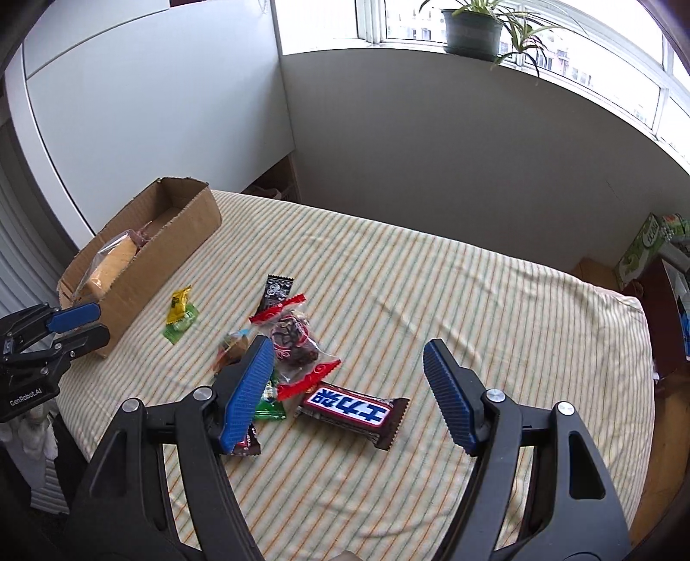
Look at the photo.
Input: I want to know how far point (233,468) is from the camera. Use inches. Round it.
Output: 6 in
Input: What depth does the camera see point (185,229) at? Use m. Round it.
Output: 0.28 m
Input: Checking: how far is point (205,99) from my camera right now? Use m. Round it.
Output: 0.42 m
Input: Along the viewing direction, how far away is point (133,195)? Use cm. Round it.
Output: 36 cm
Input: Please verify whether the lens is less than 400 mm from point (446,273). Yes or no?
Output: yes
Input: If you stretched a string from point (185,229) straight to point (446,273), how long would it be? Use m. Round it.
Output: 0.30 m
